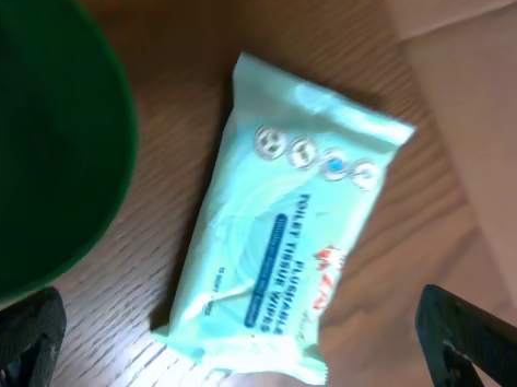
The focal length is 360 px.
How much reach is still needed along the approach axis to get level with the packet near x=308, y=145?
about 0.078 m

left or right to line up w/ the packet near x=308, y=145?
right

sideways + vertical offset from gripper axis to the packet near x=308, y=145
right: 0.032 m / up: 0.023 m

